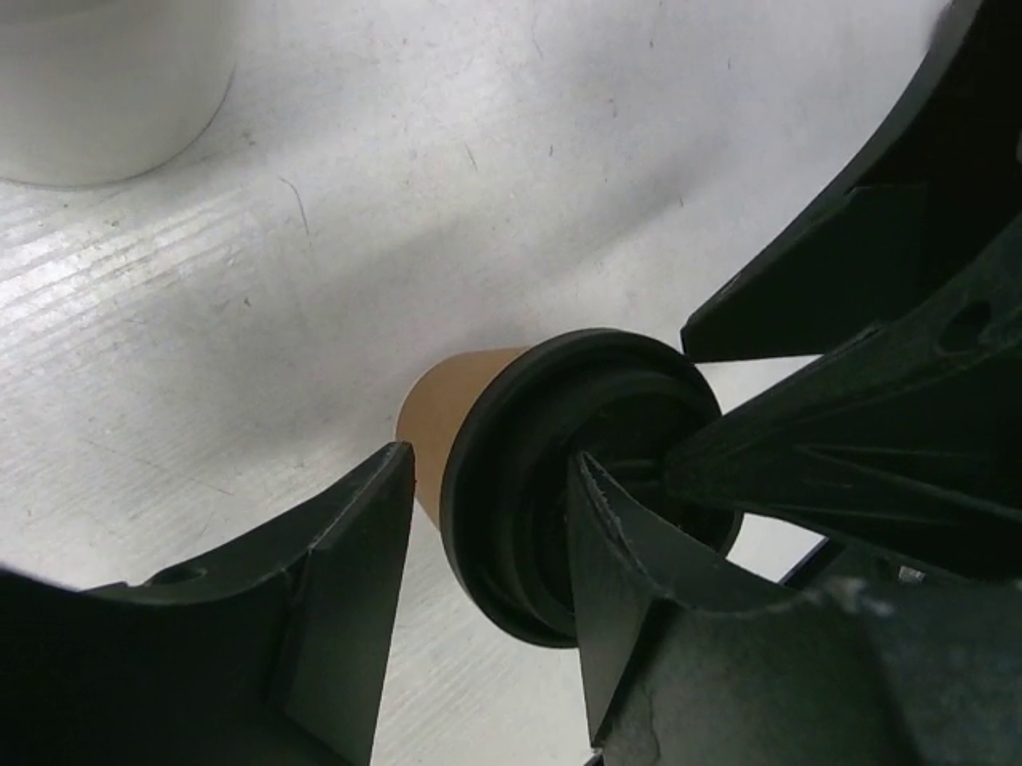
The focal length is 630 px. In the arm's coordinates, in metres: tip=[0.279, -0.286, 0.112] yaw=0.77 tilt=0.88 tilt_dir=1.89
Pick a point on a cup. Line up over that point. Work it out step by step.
Cup: pixel (447, 407)
Spot straight below the gripper: (482, 460)
Offset right in the picture: about 0.008 m (measured in the arm's xy plane; from this camera angle, the point appears left of the landing spot)
Offset up in the picture: about 0.006 m
Picture right, in the arm's axes = (cos(yaw), sin(yaw)) = (cos(0.77), sin(0.77)) = (0.718, 0.696)
Picture up, in the arm's axes = (-sin(yaw), cos(yaw)) = (-0.696, 0.718)
Move = offset right * picture right + offset up * picture up = 0.008 * (0.718, 0.696) + 0.006 * (-0.696, 0.718) = (0.002, 0.010) m
New position = tip + move = (0.279, -0.286) + (0.002, 0.010) = (0.281, -0.276) m
Length of the move = sqrt(0.002^2 + 0.010^2) = 0.010 m
Lined up before moving (within 0.02 m)? 0.010 < 0.02, so yes
